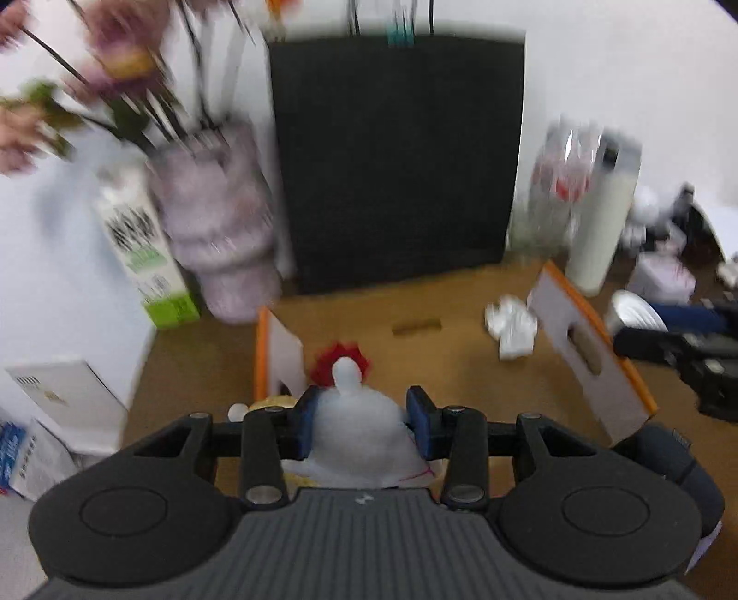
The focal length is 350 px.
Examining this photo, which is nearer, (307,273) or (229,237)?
(229,237)

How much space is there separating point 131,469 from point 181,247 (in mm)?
341

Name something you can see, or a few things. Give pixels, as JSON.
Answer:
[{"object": "white fluffy plush toy", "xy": [355, 434]}]

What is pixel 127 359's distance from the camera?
608 mm

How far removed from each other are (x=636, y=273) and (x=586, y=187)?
149 millimetres

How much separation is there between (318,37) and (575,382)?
17.10 inches

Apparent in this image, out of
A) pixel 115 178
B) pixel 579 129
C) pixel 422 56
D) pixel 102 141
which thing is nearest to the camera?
pixel 422 56

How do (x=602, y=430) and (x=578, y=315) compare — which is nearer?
(x=602, y=430)

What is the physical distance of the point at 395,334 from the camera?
39.2 cm

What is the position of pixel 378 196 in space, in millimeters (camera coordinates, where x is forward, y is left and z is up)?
(350, -13, 118)

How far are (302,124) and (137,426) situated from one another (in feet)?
1.205

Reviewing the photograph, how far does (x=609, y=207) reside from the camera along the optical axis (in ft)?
1.127

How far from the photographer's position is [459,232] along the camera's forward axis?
38.4 cm

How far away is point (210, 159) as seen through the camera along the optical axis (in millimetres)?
283

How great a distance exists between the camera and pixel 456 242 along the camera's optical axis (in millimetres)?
393

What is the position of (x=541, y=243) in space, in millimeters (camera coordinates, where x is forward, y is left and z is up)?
(427, -240, 91)

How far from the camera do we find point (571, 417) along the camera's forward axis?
0.292m

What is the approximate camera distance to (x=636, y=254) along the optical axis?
19.29 inches
